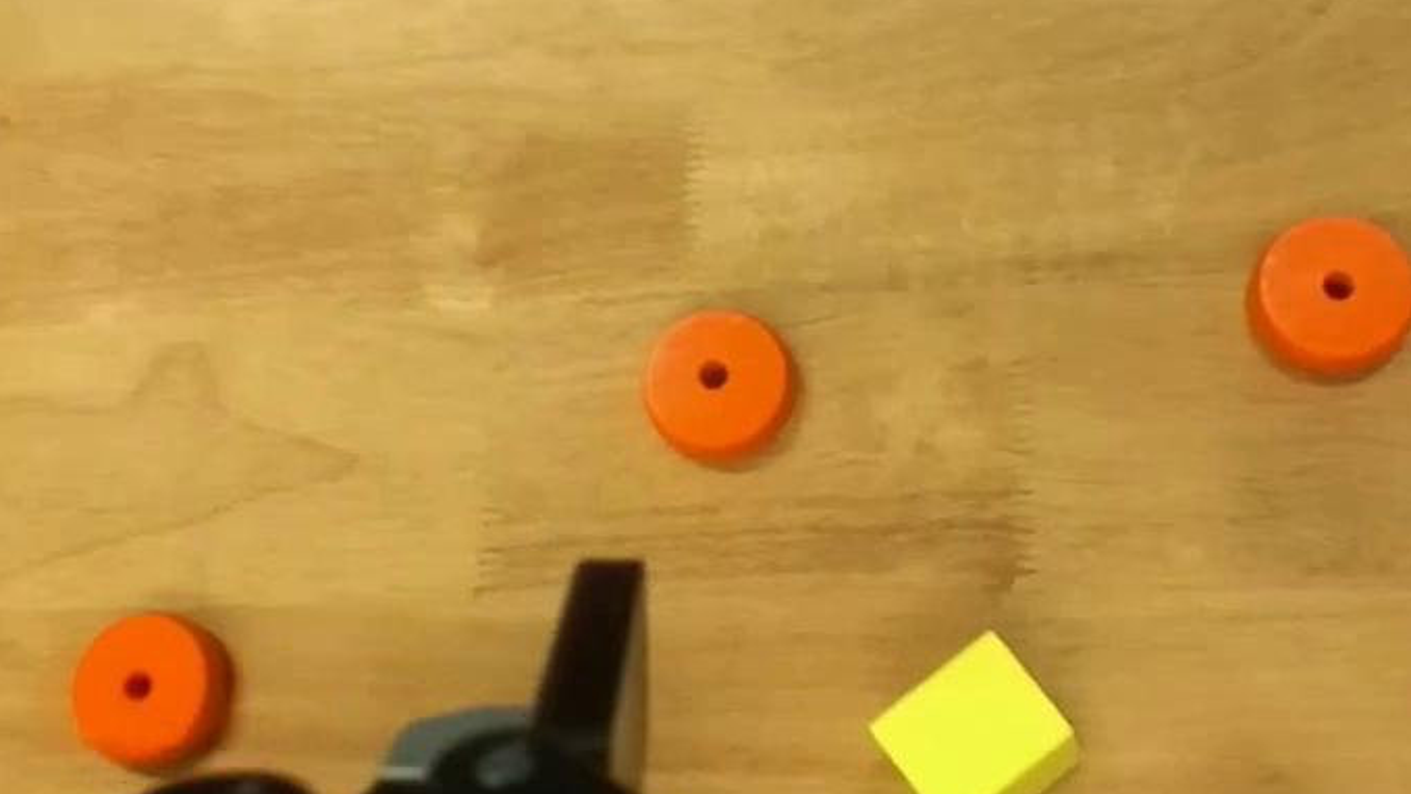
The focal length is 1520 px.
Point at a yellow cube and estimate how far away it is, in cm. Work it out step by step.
Pixel: (975, 732)
Edges: (915, 789), (1041, 690)
Apparent size = √((1041 − 915)² + (789 − 690)²) = 160 px
Real size ≈ 3.4 cm
Distance = focal length × real size ÷ apparent size = 1520 × 3.4 ÷ 160 = 32.3 cm
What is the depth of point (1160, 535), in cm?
35.6
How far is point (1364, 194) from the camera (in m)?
0.37
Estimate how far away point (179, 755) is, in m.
0.37
